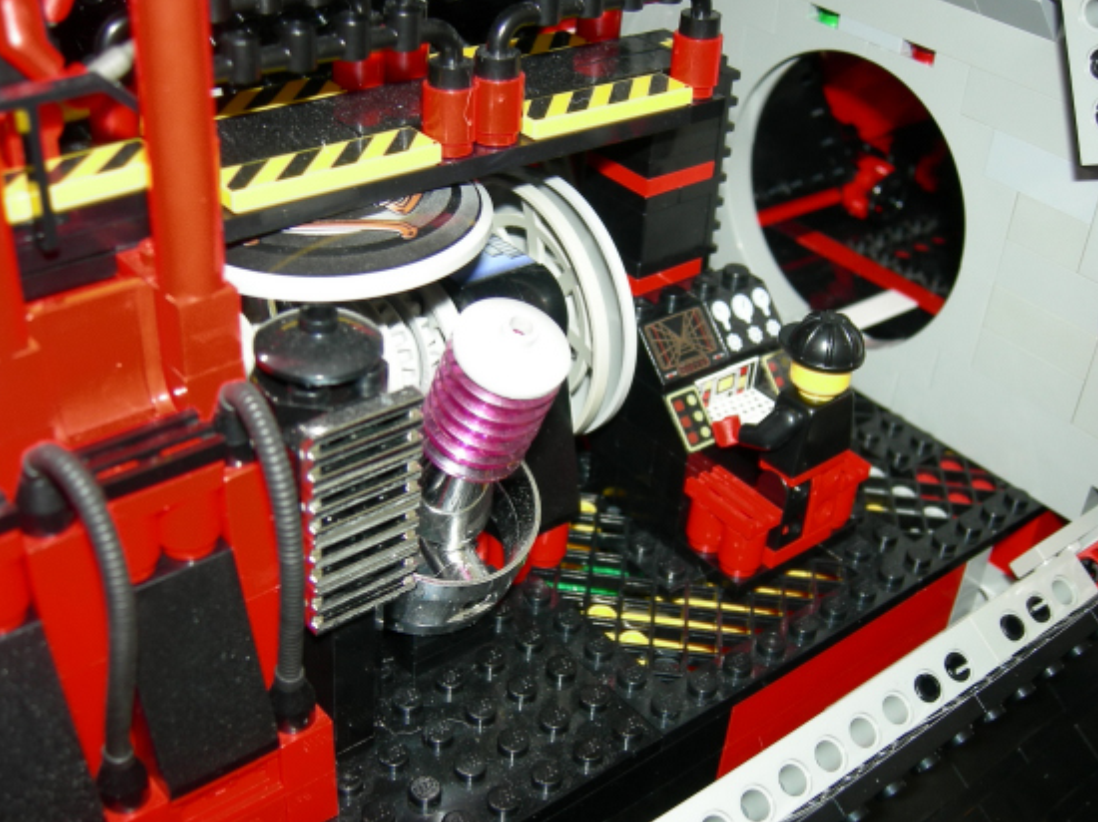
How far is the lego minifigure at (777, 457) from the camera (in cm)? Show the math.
Opposite edges: (861, 332), (694, 552)
Actual size ≈ 4.8 cm
Size in pixels = √((861 − 694)² + (552 − 332)²) = 276 px
Focal length ≈ 1330 px
Depth = focal length × actual size ÷ size in pixels = 1330 × 4.8 ÷ 276 = 23.1 cm
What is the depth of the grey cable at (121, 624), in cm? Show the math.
Opposite edges: (50, 442), (137, 807)
Actual size ≈ 4.3 cm
Size in pixels = √((137 − 50)² + (807 − 442)²) = 375 px
Depth = focal length × actual size ÷ size in pixels = 1330 × 4.3 ÷ 375 = 15.3 cm
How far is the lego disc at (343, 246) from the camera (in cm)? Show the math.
Opposite edges: (231, 283), (494, 212)
Actual size ≈ 3.9 cm
Size in pixels = √((494 − 231)² + (283 − 212)²) = 272 px
Depth = focal length × actual size ÷ size in pixels = 1330 × 3.9 ÷ 272 = 19.1 cm
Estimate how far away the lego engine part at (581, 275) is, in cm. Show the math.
Opposite edges: (518, 171), (616, 413)
Actual size ≈ 4.6 cm
Size in pixels = √((616 − 518)² + (413 − 171)²) = 261 px
Depth = focal length × actual size ÷ size in pixels = 1330 × 4.6 ÷ 261 = 23.4 cm
